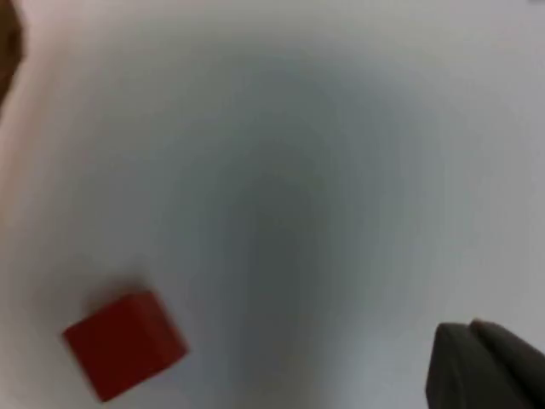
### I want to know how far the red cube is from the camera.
~31.0 cm

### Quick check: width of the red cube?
~6.4 cm

